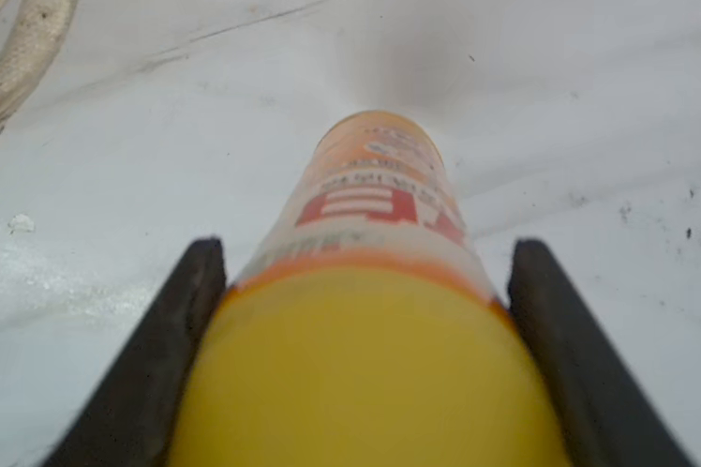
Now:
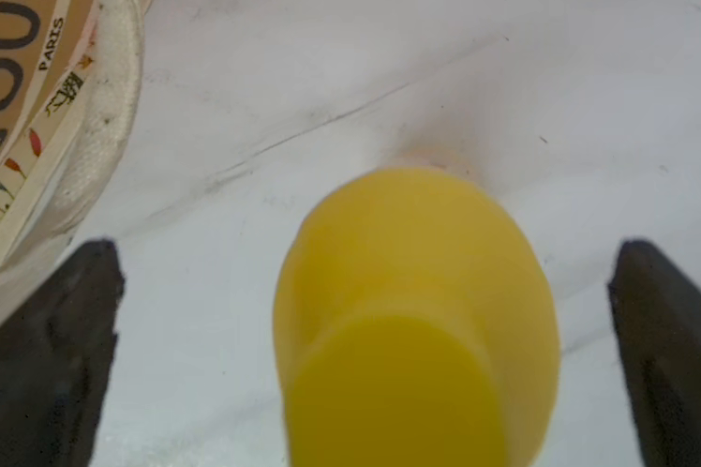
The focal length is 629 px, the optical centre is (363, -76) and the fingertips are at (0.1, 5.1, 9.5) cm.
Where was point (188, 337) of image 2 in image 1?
[113, 198]
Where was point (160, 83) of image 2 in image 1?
out of view
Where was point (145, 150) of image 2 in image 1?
[81, 28]
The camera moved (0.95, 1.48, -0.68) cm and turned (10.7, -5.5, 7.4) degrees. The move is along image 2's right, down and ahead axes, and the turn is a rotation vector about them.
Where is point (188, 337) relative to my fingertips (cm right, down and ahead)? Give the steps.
Same point in image 1: (113, 198)
Lens distortion: small, but non-square pixels can throw off triangulation
Depth ≈ 29.7 cm
Right of the camera ≈ -8.2 cm
Down from the camera ≈ 18.2 cm
Offset = (right, down, depth) − fingertips = (-8.2, 18.2, 29.7) − (0.1, 5.1, 9.5) = (-8.3, 13.1, 20.2) cm
Would closing now pinch that exact spot? no
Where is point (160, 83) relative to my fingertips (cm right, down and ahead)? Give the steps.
Same point in image 1: out of view, so can't triangulate
Depth ≈ 33.3 cm
Right of the camera ≈ -10.7 cm
Down from the camera ≈ 7.9 cm
Offset = (right, down, depth) − fingertips = (-10.7, 7.9, 33.3) − (0.1, 5.1, 9.5) = (-10.8, 2.8, 23.8) cm
Would closing now pinch that exact spot? no
